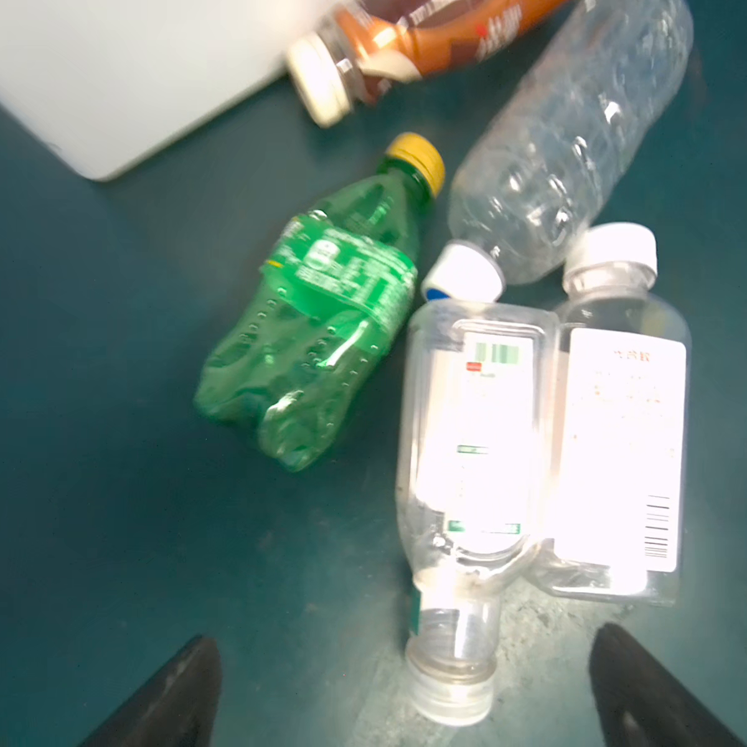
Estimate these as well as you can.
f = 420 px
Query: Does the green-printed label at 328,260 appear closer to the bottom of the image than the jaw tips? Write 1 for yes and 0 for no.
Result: 0
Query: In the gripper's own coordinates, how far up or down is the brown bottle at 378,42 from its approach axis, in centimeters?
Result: 14 cm up
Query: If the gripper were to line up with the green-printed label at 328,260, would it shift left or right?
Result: Left
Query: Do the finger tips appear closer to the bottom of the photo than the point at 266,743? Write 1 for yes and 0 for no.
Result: 0
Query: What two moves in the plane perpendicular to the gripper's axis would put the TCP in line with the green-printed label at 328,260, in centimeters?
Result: 3 cm to the left, then 6 cm up
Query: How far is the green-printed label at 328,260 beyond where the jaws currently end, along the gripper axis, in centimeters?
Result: 13 cm
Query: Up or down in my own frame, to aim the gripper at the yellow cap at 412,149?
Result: Up
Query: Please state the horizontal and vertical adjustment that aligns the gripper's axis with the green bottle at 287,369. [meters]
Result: 0.04 m to the left, then 0.02 m up
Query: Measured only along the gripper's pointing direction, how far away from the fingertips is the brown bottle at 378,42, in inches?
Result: 7 in
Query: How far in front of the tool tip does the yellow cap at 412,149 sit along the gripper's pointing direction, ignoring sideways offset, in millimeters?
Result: 169 mm
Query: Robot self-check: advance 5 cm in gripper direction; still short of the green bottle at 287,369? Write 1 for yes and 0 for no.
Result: 1
